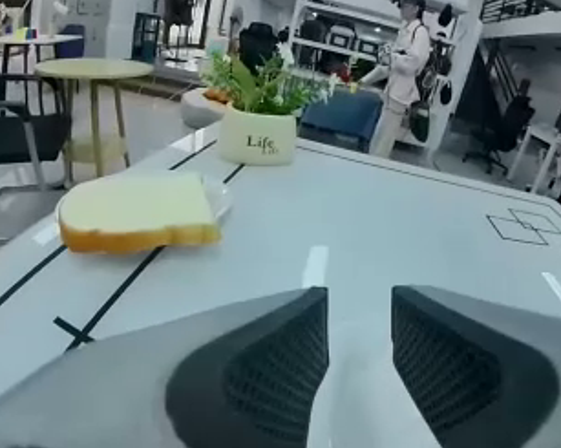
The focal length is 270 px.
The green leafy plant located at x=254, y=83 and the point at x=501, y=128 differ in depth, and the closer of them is the green leafy plant located at x=254, y=83.
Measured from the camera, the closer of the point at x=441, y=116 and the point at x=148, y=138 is the point at x=148, y=138.
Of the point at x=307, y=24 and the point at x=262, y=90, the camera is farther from the point at x=307, y=24.
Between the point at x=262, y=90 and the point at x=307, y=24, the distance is 3.00 metres.
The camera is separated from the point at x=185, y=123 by 2.70 metres.
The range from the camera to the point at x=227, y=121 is 0.39 metres.
